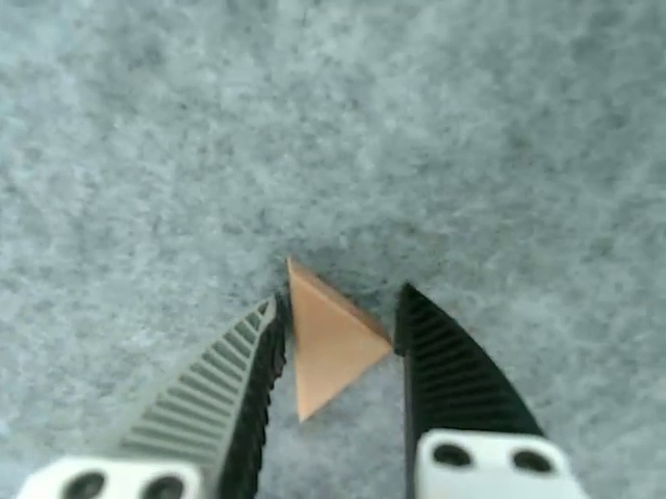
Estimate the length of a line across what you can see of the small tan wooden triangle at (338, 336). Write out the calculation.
Real size ≈ 2.3 cm
Opposite edges: (295, 339), (384, 333)
Apparent size = sqrt((384 - 295)^2 + (339 - 333)^2) = 89 px
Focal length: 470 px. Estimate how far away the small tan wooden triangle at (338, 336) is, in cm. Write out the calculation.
Distance from the camera = focal length * real size / apparent size = 470 * 2.3 / 89 = 12.1 cm
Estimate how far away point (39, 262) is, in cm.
12.7
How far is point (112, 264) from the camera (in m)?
0.127
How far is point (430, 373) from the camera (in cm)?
9.5
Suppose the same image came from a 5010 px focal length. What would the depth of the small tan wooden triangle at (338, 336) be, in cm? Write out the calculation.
Distance from the camera = focal length * real size / apparent size = 5010 * 2.3 / 89 = 129.5 cm
